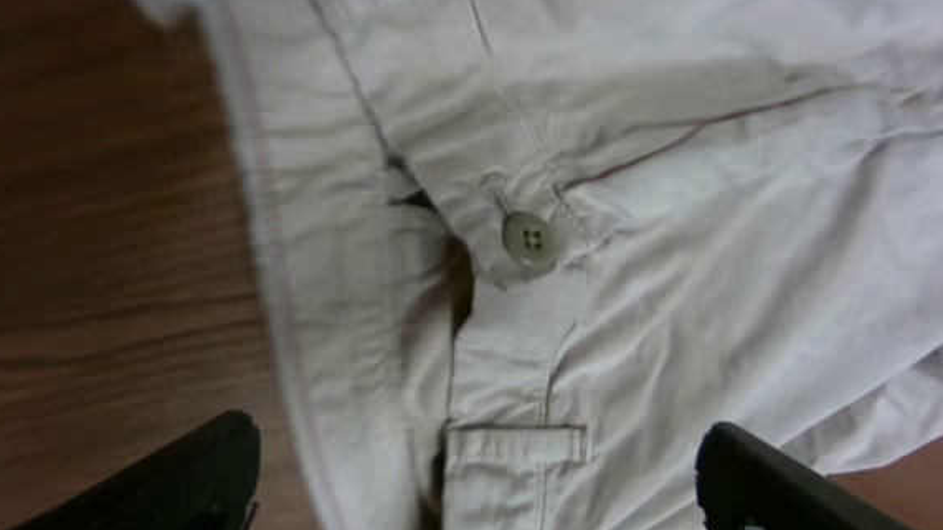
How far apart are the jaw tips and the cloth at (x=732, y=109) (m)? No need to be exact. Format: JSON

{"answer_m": 0.17}

